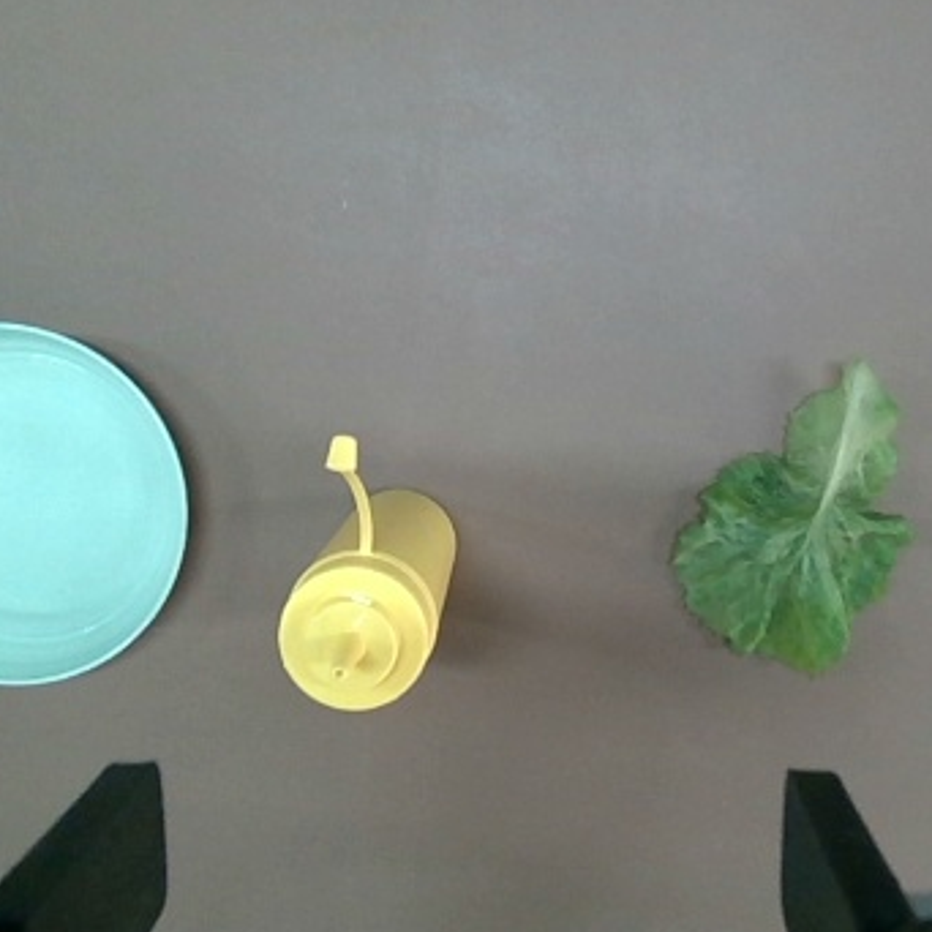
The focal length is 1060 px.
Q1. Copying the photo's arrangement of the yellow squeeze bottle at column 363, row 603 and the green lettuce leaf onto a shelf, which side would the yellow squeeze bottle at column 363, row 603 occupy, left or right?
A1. left

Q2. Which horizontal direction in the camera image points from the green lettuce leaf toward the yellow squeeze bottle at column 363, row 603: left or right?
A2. left

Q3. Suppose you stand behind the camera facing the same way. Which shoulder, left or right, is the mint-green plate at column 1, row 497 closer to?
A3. left

